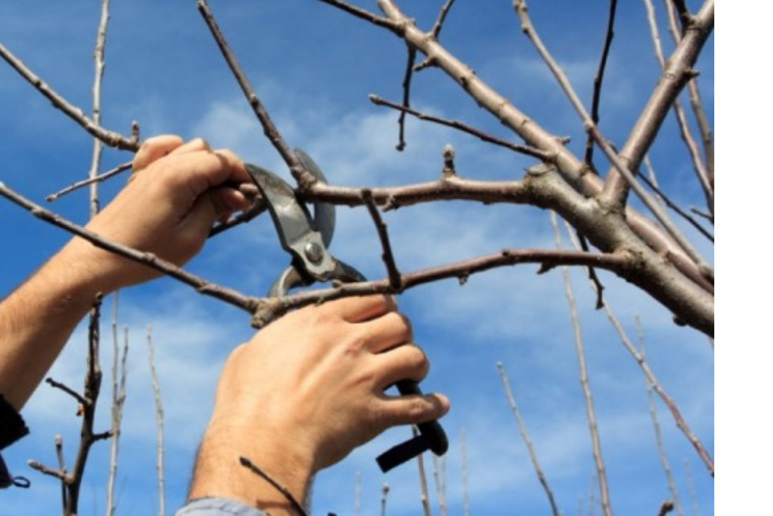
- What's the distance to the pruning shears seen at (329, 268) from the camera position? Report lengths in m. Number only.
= 0.933
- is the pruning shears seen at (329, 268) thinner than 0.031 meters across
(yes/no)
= no
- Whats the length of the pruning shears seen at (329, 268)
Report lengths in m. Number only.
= 0.210
